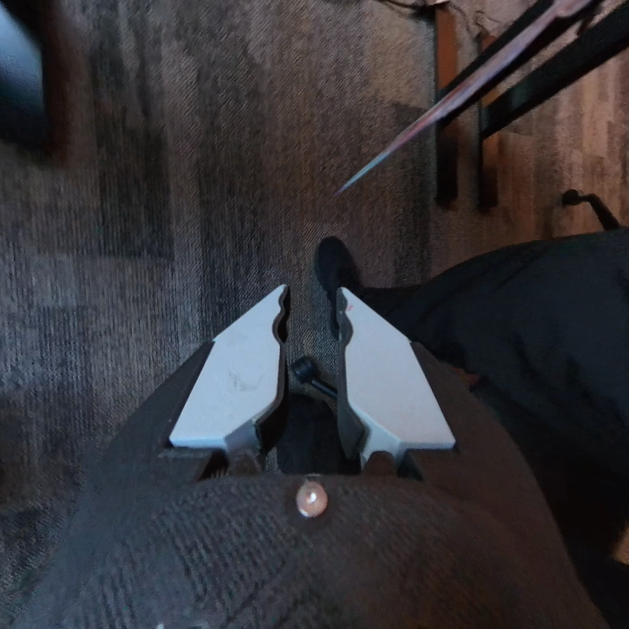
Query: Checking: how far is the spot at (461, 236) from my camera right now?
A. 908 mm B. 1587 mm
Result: A
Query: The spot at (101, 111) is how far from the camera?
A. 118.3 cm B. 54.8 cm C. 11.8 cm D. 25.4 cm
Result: B
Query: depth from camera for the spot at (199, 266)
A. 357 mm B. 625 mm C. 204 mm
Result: B
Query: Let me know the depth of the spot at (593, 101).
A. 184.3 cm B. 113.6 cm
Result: B
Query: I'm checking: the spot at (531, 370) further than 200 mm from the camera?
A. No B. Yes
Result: B
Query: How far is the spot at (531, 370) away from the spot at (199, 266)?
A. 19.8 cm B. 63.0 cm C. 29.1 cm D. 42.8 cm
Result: B
